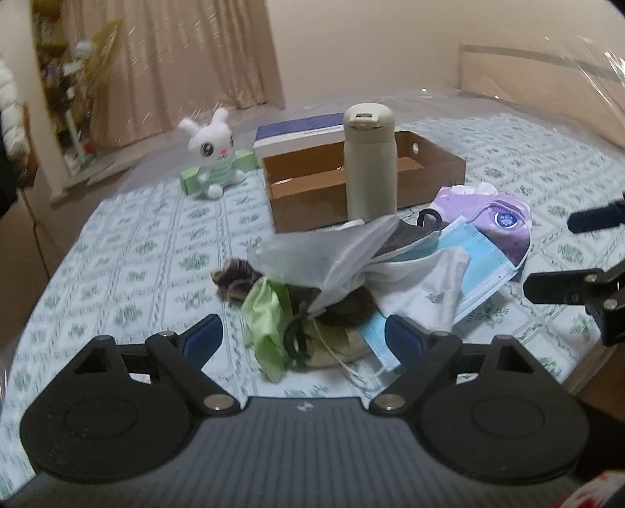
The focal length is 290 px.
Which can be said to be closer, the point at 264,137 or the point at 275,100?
the point at 264,137

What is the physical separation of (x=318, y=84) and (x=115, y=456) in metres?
1.626

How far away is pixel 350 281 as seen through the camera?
0.228m

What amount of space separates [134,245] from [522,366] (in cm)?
57.2

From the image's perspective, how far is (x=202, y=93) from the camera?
1.845 metres

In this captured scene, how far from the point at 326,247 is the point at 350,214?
0.185m

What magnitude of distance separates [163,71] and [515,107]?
7.475 ft

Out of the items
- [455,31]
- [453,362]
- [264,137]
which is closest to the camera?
[453,362]

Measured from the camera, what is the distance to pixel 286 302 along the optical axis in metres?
0.256

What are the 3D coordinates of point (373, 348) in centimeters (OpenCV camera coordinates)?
(5.7, 8.4, 22.7)

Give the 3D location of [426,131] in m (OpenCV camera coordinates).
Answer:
(0.368, -0.351, 0.774)

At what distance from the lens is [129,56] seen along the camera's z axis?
151.3 cm

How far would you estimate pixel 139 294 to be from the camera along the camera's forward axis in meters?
0.366

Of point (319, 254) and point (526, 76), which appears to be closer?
point (319, 254)

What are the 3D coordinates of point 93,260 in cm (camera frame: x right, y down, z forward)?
(-41.6, 2.5, 46.3)

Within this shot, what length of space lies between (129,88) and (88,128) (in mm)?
447

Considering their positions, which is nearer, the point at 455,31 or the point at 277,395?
the point at 277,395

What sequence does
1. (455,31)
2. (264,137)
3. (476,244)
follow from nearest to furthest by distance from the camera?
(476,244), (264,137), (455,31)

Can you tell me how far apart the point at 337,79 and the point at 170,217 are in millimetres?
1271

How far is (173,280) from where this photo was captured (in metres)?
0.385

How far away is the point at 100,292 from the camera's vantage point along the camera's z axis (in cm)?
38.0

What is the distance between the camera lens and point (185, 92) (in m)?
1.797

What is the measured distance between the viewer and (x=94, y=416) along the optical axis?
0.142 feet
